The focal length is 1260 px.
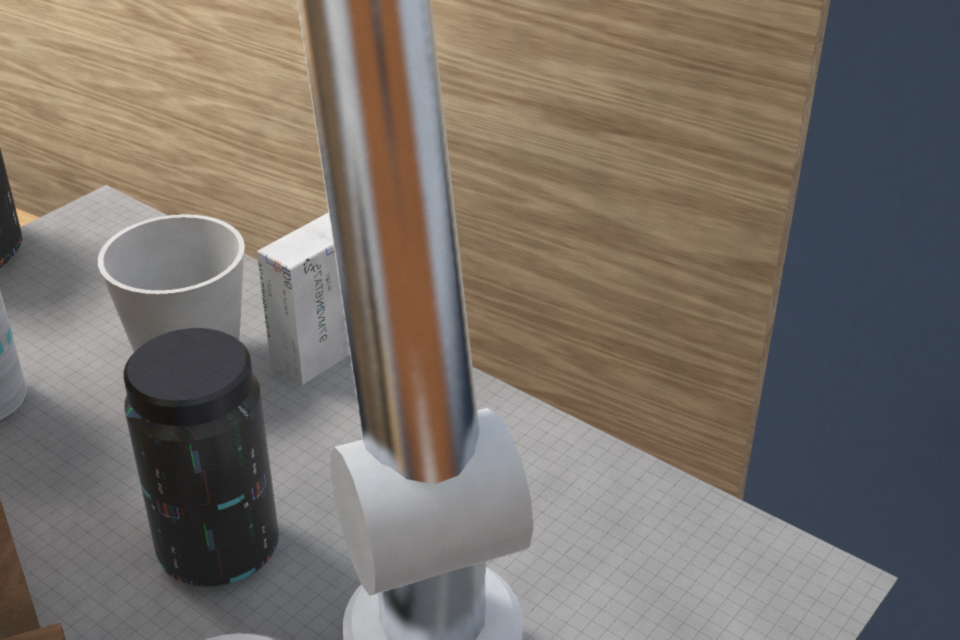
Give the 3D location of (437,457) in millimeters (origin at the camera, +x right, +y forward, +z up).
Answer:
(-16, 488, -53)

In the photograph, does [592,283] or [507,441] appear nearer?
[507,441]

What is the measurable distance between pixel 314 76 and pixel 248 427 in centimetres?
19.4

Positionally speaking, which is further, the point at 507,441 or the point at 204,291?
the point at 204,291

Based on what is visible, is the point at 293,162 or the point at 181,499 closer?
the point at 181,499

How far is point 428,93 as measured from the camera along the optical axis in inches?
17.58

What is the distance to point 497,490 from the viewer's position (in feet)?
1.630

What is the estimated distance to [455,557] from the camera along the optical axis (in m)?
0.500

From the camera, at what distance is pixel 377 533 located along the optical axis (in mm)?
482

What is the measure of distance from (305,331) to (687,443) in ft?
1.463

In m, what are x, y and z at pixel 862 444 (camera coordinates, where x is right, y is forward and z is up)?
(0.635, 2.086, -0.207)

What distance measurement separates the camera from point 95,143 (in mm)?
1273

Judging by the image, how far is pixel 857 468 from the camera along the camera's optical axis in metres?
2.039

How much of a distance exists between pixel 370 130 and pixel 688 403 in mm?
651

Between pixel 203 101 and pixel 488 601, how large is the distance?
2.369ft

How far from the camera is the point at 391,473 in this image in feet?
1.608

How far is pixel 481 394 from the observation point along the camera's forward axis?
74.1cm
